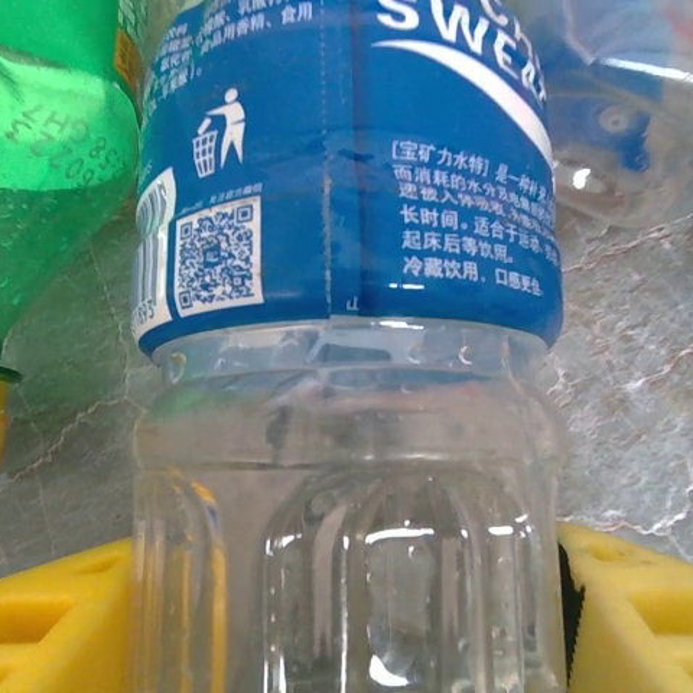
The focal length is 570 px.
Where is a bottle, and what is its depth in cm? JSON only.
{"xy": [351, 446], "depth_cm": 5.8}
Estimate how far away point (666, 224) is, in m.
0.139
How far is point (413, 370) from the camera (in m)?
0.061
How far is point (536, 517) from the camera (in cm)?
6.8
